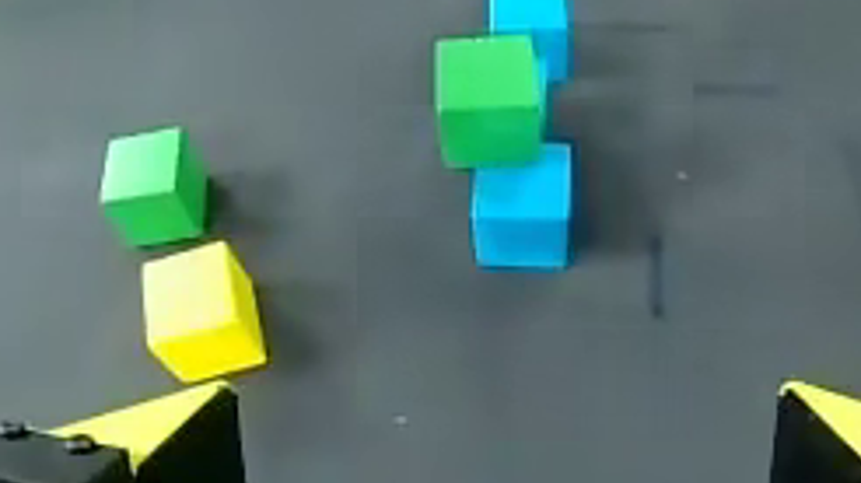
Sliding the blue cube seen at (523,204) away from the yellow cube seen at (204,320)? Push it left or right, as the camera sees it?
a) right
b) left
a
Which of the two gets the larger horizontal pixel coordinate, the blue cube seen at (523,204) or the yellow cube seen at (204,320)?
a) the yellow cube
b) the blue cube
b
